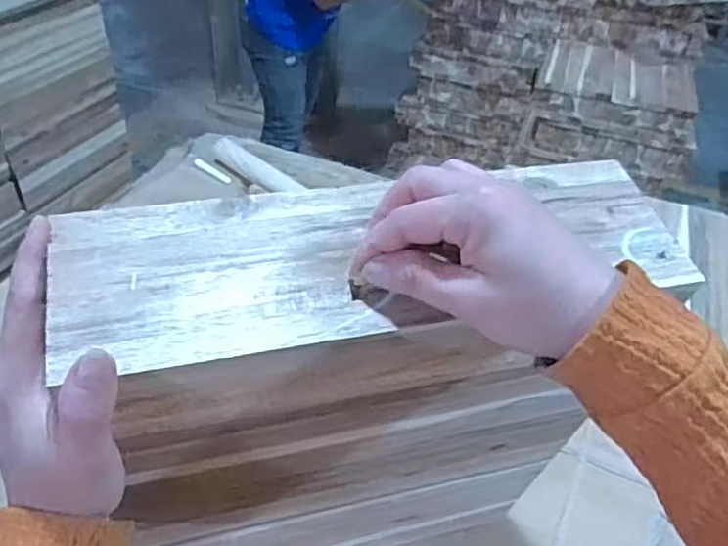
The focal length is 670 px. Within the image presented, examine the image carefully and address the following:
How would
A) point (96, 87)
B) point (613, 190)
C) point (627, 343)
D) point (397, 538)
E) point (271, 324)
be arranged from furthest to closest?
1. point (96, 87)
2. point (397, 538)
3. point (613, 190)
4. point (271, 324)
5. point (627, 343)

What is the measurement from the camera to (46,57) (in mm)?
1440

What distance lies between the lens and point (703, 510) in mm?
281

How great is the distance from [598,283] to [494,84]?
6.709 feet

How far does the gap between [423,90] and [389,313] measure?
208.0cm

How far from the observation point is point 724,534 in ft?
0.911

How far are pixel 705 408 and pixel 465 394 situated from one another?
0.523 ft

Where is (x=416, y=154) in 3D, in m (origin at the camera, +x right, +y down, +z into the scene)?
(0.192, -0.437, 2.458)

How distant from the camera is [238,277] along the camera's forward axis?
0.326m

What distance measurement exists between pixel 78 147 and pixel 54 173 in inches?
3.45

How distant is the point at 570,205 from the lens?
388 millimetres

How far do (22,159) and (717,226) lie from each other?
1.376 m

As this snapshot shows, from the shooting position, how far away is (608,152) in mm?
1850

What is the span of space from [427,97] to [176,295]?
2106 millimetres

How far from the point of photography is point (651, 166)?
6.057ft

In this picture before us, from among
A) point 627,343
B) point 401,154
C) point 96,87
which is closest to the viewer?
point 627,343

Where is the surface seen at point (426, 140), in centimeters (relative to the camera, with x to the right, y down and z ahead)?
(22.4, -47.9, 241.5)

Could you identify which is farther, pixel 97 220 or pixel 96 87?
pixel 96 87

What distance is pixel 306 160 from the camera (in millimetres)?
1248

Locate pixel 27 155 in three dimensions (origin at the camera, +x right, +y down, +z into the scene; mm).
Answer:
(-748, -263, 1488)

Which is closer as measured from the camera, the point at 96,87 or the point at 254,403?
the point at 254,403

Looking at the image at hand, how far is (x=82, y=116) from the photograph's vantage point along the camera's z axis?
5.178 feet

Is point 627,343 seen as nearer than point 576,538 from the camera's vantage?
Yes
